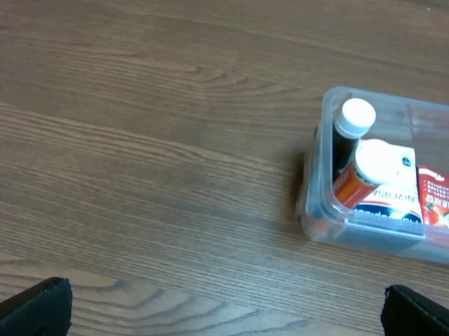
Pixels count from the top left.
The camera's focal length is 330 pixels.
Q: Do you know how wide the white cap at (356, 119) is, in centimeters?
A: around 2.7 cm
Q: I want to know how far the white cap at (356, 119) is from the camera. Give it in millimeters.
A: around 273 mm
